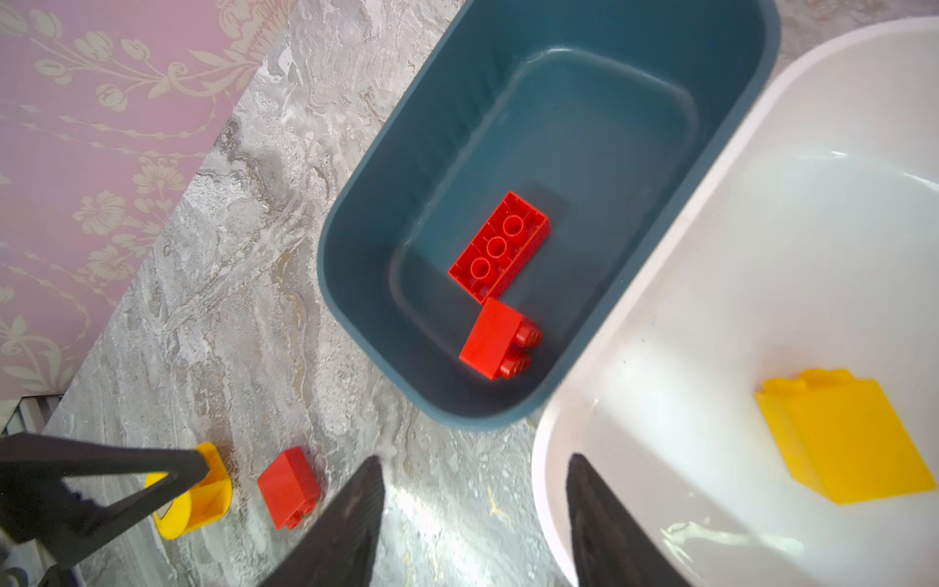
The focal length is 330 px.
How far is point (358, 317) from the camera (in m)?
0.192
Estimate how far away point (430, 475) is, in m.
0.219
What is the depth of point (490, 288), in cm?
19.9
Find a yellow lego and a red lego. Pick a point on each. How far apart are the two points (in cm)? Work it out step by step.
Yellow lego: at (836, 426), depth ≈ 13.2 cm
Red lego: at (513, 233), depth ≈ 21.2 cm
Offset across the image ≈ 14.6 cm
Depth offset = 21.2 - 13.2 = 8.0 cm
Total distance = sqrt(offset across the image^2 + depth offset^2) = sqrt(14.6^2 + 8.0^2) = 16.6 cm
